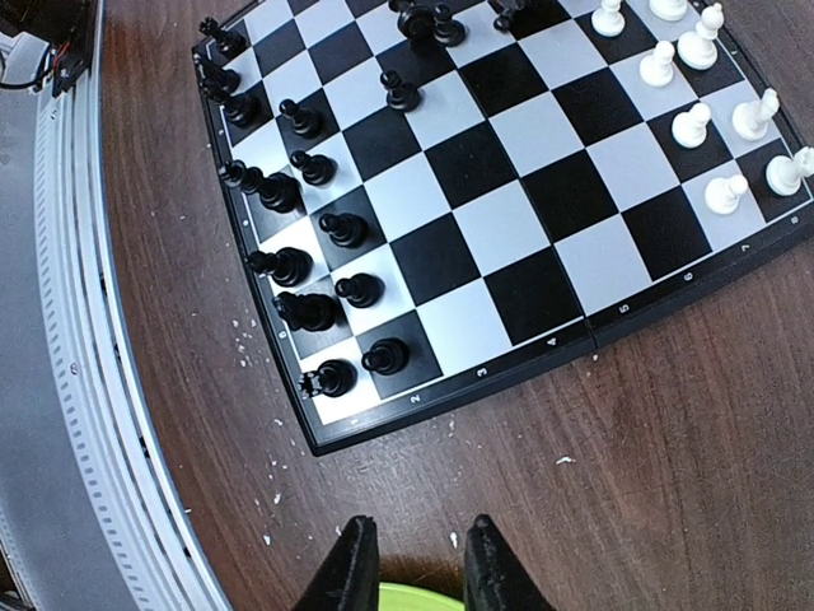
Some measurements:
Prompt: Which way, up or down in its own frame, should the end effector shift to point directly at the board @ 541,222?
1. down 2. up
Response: 2. up

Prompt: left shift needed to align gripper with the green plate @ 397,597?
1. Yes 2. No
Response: 1. Yes

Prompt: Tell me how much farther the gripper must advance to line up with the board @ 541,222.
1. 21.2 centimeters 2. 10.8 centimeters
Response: 2. 10.8 centimeters

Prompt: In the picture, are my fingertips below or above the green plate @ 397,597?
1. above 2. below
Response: 1. above

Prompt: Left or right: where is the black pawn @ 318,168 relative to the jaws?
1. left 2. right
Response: 1. left

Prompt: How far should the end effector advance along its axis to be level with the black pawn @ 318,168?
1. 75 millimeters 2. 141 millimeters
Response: 2. 141 millimeters

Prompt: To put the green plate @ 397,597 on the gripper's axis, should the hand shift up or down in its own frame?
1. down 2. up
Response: 1. down

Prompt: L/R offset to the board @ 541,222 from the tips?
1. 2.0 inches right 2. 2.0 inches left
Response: 1. 2.0 inches right

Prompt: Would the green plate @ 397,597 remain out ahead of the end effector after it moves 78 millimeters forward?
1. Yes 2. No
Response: 2. No

